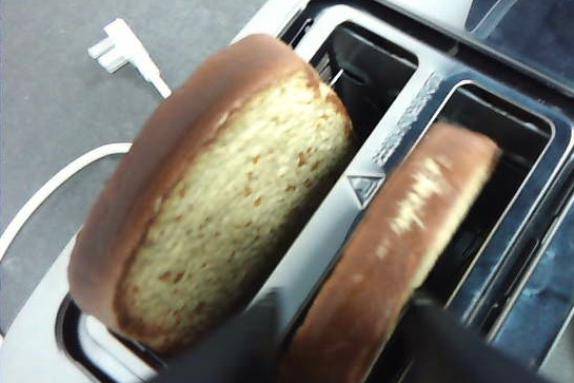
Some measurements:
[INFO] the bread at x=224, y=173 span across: 6.2 cm.
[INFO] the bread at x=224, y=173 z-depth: 14.3 cm.
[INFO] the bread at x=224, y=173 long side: 10.0 cm.
